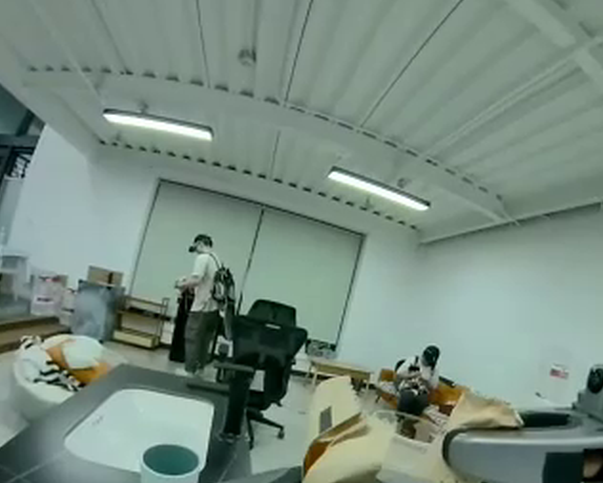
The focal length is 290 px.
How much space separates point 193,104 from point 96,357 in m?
2.51

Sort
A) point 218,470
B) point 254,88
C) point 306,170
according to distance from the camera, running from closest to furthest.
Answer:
point 218,470, point 254,88, point 306,170

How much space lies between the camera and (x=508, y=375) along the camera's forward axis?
7.999ft

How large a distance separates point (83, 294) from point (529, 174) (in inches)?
227.75

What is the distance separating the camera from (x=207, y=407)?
793mm

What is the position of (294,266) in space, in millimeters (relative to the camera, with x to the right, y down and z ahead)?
(-116, 412, 4935)

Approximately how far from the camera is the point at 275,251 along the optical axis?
4939 mm

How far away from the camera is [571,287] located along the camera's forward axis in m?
2.17

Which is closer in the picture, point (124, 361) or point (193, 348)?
point (124, 361)

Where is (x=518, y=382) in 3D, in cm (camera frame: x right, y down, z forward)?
(228.1, 133.4, 228.0)

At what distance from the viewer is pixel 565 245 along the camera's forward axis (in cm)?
240.9

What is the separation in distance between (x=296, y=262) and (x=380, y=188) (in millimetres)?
2173

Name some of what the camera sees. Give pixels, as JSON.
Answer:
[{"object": "tan wrapper", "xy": [338, 464]}, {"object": "cup", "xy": [170, 472]}]

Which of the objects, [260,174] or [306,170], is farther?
[260,174]

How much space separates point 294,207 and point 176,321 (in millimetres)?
2636

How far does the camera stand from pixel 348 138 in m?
3.03

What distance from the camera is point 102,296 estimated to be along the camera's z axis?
3.73 metres

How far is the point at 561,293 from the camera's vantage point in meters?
2.25
